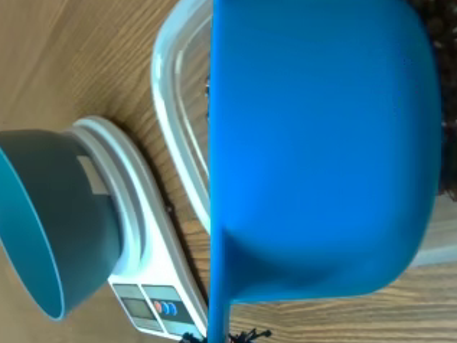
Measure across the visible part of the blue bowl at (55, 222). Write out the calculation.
Actual span ≈ 13.8 cm
Opposite edges: (14, 131), (90, 294)
Span in the image = sqrt((90 - 14)^2 + (294 - 131)^2) = 180 px
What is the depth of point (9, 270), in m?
1.042
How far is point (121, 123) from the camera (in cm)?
40.5
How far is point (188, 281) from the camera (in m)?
0.386
